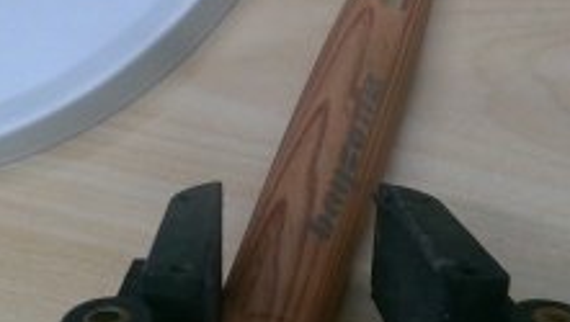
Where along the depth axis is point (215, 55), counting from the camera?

approximately 15.7 cm

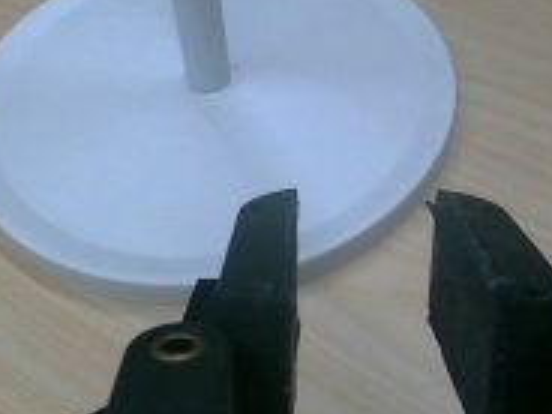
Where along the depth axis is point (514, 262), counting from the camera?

approximately 8.0 cm

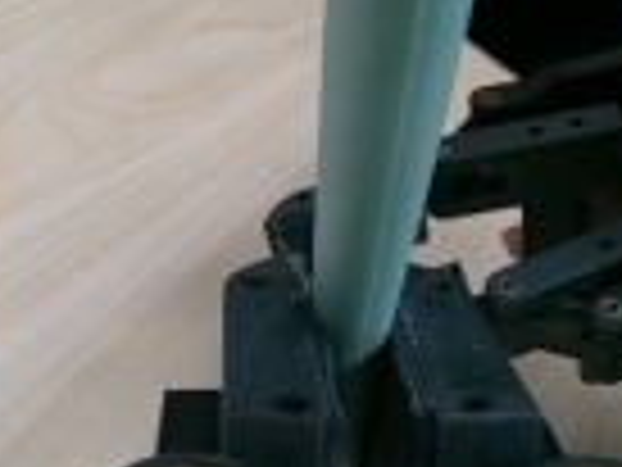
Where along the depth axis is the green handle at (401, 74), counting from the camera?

approximately 7.7 cm

